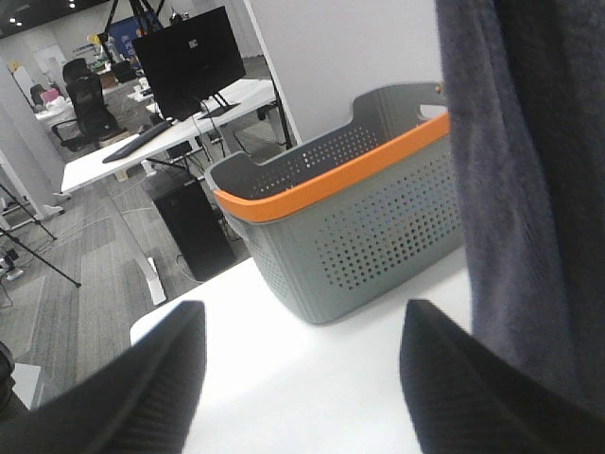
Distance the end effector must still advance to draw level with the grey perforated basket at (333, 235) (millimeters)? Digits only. 357
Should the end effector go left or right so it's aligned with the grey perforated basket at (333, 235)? right
